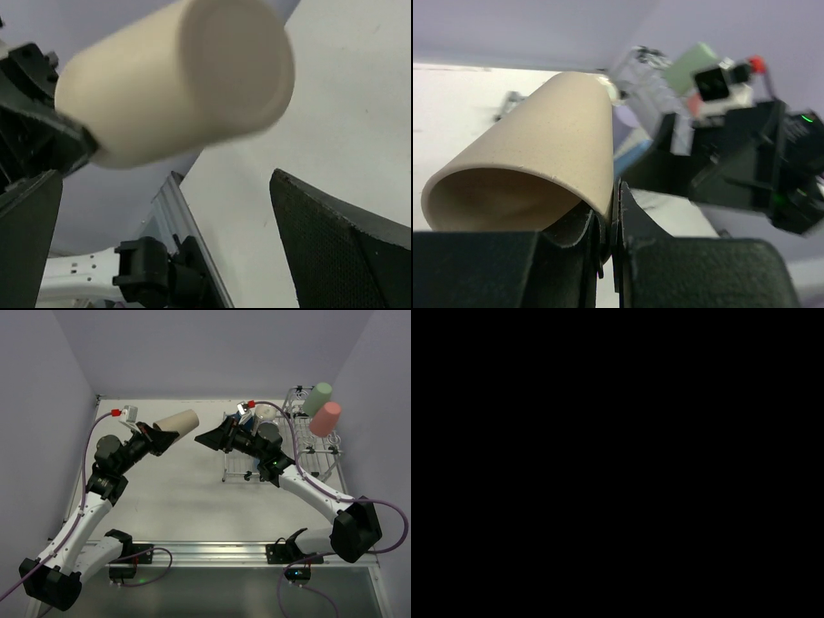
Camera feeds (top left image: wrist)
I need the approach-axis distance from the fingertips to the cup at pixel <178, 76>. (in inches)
0.8
